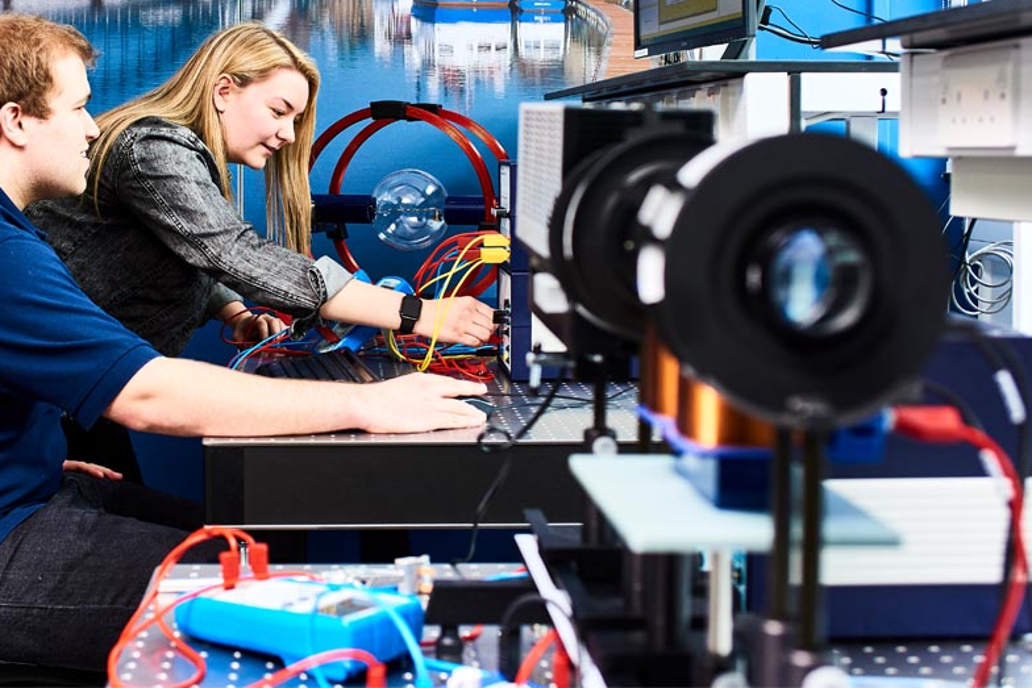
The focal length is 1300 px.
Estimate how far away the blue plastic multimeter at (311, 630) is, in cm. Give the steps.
Edges: (173, 618), (420, 640)
Actual size ≈ 19.8 cm
Size in the image = sqrt((420 - 173)^2 + (640 - 618)^2) = 248 px
Distance = focal length * actual size / size in the image = 1300 * 19.8 / 248 = 103.8 cm
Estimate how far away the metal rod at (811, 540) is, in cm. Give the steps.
Edges: (813, 429), (810, 652)
Actual size ≈ 10.6 cm
Size in the image = sqrt((813 - 810)^2 + (652 - 429)^2) = 223 px
Distance = focal length * actual size / size in the image = 1300 * 10.6 / 223 = 61.8 cm
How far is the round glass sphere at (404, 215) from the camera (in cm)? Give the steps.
Edges: (408, 168), (408, 251)
Actual size ≈ 18.0 cm
Size in the image = 251 - 168 = 83 px
Distance = focal length * actual size / size in the image = 1300 * 18.0 / 83 = 281.9 cm
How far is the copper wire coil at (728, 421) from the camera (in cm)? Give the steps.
Edges: (678, 400), (771, 447)
Actual size ≈ 5.3 cm
Size in the image = sqrt((771 - 678)^2 + (447 - 400)^2) = 104 px
Distance = focal length * actual size / size in the image = 1300 * 5.3 / 104 = 66.2 cm
